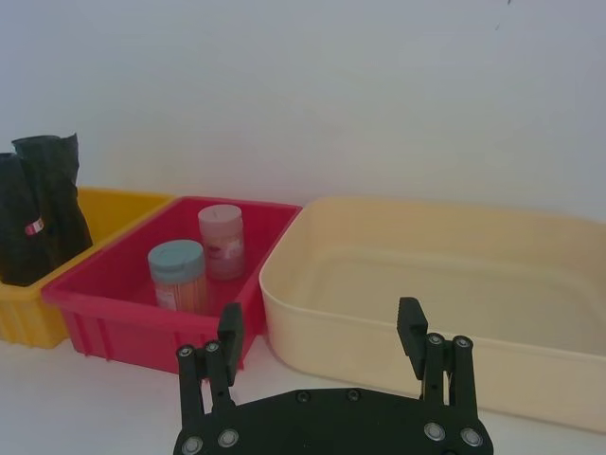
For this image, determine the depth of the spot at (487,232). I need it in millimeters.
464
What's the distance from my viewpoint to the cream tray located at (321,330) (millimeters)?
294
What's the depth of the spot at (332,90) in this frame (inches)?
18.7
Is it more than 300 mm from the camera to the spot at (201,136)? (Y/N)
Y
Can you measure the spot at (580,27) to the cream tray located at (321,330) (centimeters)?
40.0
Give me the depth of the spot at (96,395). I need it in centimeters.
31.1
